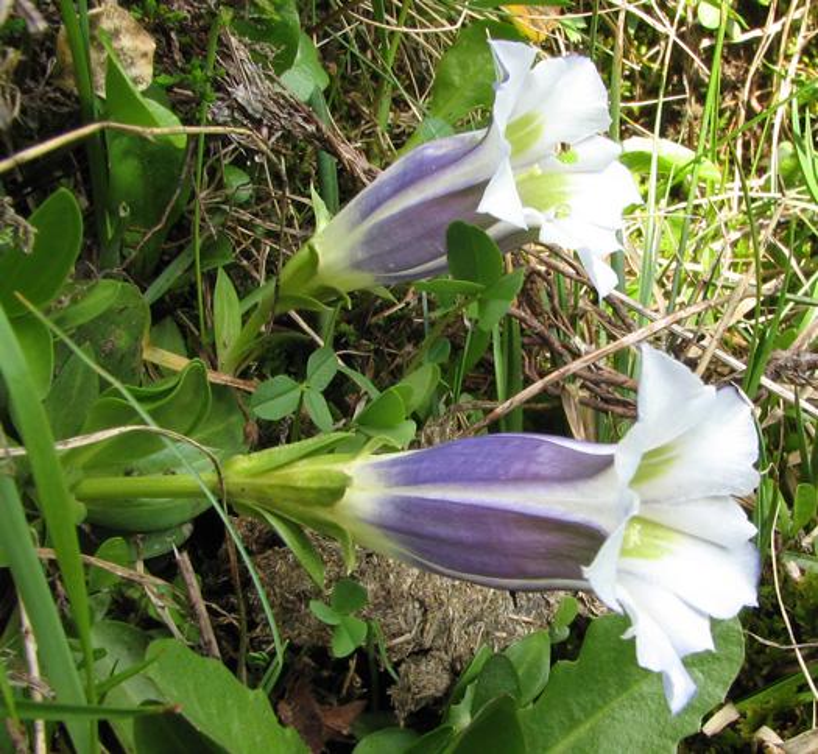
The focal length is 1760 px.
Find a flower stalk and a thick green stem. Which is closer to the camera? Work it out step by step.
Flower stalk: at (542, 511), depth: about 19.9 cm
Thick green stem: at (144, 486), depth: about 22.4 cm
Depths: 19.9 < 22.4
Closer to the camera: flower stalk
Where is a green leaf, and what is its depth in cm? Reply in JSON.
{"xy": [142, 167], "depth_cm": 25.3}
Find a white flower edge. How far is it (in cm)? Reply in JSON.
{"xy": [681, 521], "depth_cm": 20.6}
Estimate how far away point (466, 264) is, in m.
0.23
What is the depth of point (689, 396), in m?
0.19
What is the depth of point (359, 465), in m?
0.22
